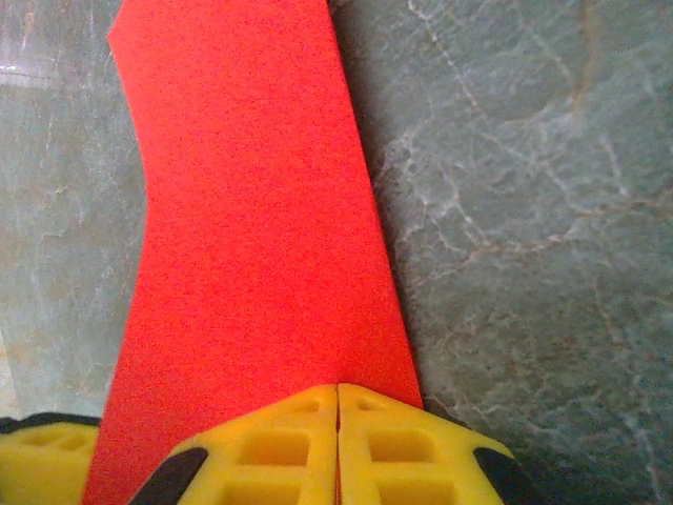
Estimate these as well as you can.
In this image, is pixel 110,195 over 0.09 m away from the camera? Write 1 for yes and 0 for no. 1
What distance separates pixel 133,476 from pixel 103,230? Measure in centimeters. 11.2 cm
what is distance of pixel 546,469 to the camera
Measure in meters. 0.065 m
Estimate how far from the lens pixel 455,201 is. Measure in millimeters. 67 mm
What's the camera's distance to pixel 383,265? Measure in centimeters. 7.7 cm
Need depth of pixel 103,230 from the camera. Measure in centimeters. 18.4 cm
